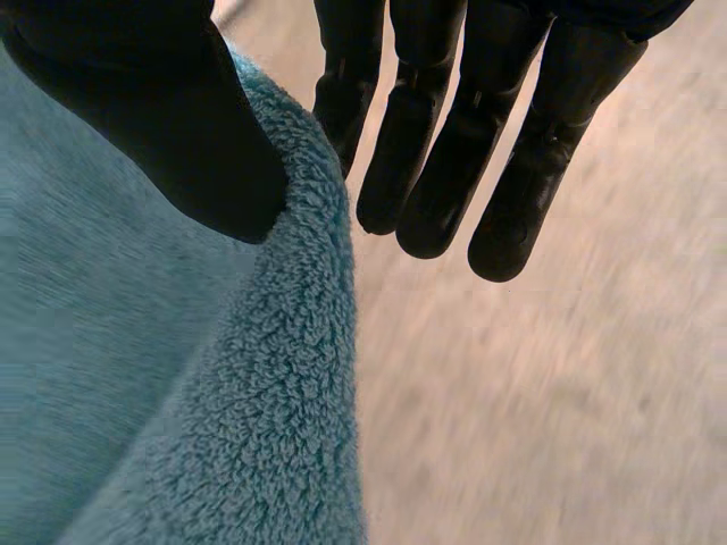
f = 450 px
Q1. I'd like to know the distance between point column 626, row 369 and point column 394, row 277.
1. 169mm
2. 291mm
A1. 2

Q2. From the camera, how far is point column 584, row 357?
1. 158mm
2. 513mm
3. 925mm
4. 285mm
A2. 2

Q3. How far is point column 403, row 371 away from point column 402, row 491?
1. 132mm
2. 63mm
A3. 1

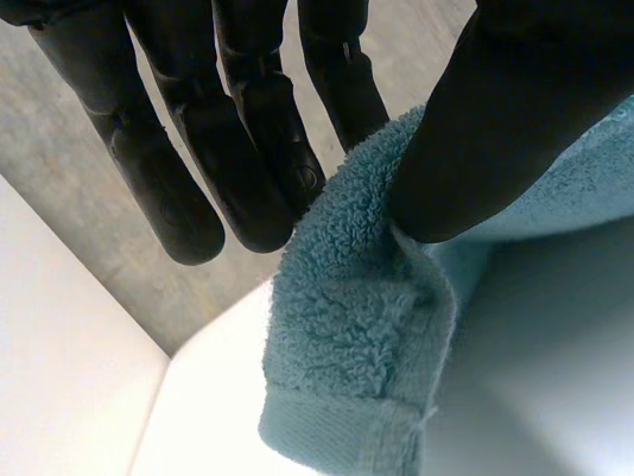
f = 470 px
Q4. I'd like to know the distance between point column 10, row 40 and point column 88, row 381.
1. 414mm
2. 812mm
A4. 1

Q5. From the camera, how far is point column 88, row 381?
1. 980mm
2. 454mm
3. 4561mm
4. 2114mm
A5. 2

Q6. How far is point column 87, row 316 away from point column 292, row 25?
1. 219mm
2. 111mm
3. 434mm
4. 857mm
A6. 3

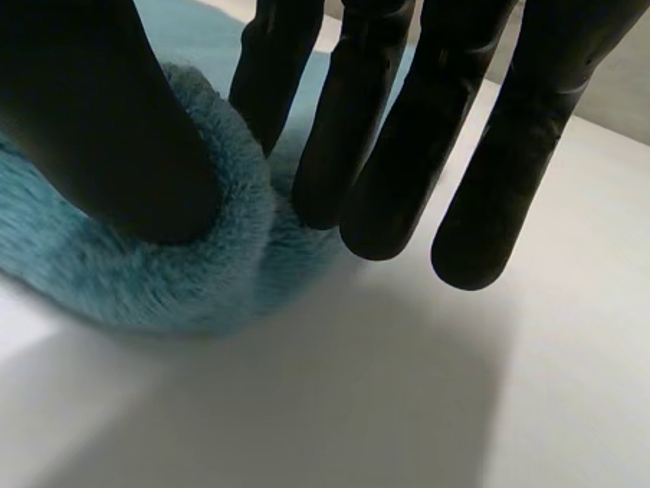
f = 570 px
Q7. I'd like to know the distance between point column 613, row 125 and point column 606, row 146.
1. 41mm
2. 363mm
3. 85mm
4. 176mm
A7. 3

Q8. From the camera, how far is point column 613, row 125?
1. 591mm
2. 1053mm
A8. 1

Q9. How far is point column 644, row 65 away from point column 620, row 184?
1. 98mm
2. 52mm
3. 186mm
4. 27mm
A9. 3

